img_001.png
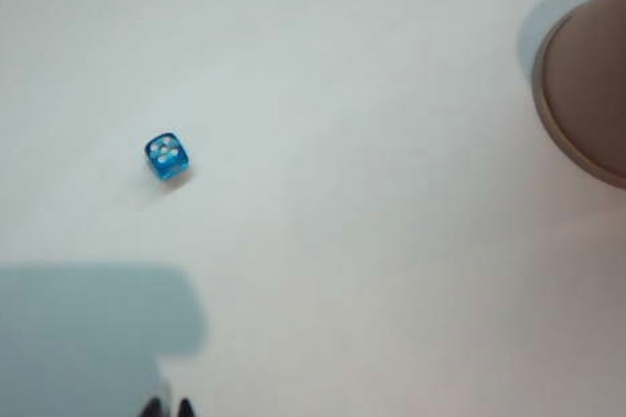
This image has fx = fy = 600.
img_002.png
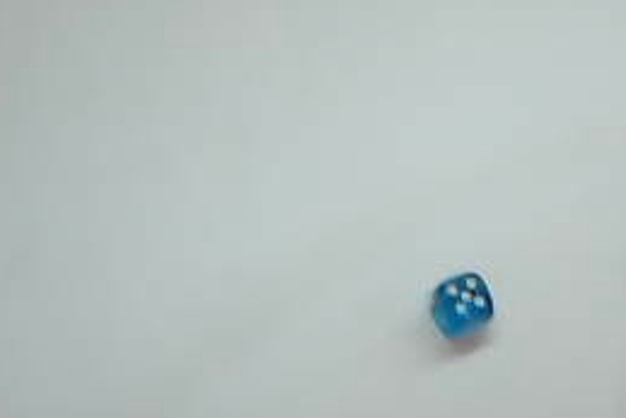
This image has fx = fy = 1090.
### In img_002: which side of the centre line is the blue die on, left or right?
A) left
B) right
B

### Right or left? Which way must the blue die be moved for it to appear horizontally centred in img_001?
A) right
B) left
A

